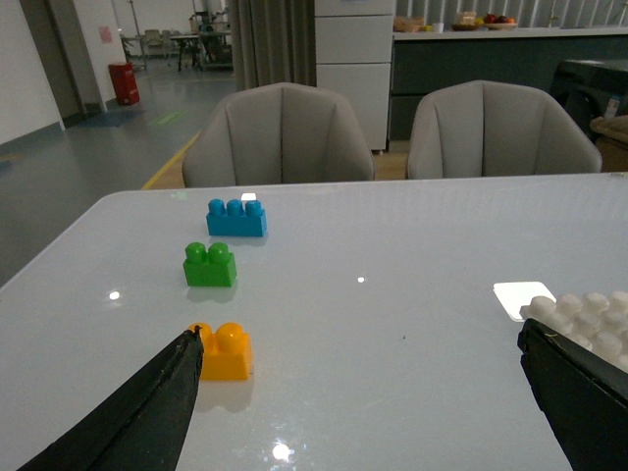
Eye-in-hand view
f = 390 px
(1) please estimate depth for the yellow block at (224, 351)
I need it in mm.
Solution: 383 millimeters
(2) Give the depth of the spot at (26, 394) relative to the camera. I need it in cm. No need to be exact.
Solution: 40 centimeters
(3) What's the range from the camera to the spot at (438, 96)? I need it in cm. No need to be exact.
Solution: 100 centimeters
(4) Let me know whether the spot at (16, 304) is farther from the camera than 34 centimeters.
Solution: Yes
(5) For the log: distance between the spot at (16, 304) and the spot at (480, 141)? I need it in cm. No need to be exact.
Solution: 102 centimeters
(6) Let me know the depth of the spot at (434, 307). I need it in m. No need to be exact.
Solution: 0.50 meters
